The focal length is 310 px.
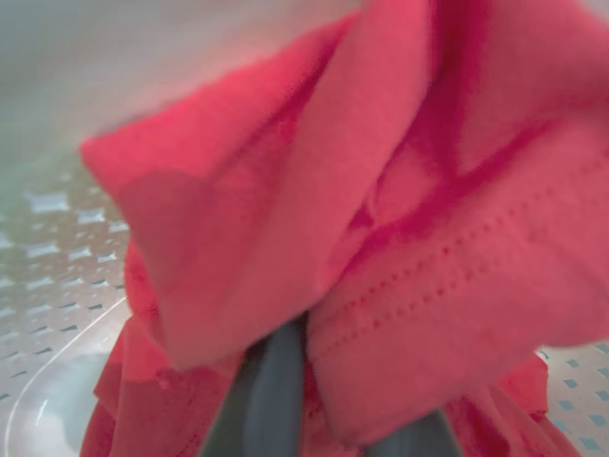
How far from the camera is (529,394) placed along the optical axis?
159mm

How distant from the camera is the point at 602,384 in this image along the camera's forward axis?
0.488ft

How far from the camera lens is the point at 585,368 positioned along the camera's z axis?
0.16 metres

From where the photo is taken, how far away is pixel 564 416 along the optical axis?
0.16m

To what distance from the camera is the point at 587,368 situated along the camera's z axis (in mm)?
156

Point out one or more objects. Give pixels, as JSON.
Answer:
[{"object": "clothing", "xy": [422, 221]}]
